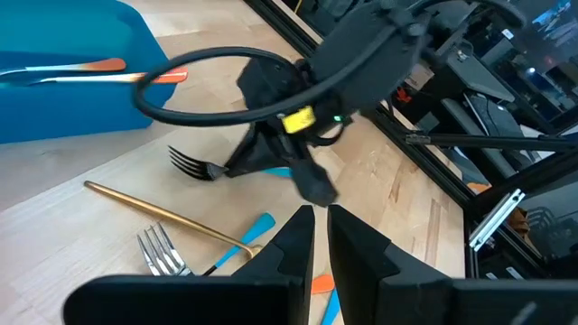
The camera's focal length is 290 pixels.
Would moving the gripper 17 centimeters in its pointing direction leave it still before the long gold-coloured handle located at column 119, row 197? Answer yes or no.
No
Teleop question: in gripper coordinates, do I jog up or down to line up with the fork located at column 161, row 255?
For pointing at the fork located at column 161, row 255, the required vertical shift in the gripper's frame is down.
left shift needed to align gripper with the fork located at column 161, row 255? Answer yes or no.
Yes
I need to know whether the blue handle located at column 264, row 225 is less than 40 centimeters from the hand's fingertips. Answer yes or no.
Yes
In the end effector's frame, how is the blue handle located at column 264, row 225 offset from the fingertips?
You'd move 1.6 inches left, 4.5 inches down and 7.2 inches forward.
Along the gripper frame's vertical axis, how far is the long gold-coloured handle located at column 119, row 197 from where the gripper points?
Go 2.2 inches down.
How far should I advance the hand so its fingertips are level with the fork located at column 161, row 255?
Around 4.3 inches forward.
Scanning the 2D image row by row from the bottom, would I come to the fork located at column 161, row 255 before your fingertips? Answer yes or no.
Yes.
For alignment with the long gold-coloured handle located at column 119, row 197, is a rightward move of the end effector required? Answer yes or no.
No
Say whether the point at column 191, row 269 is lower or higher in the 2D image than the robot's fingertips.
In the 2D image, the point at column 191, row 269 appears lower than the robot's fingertips.
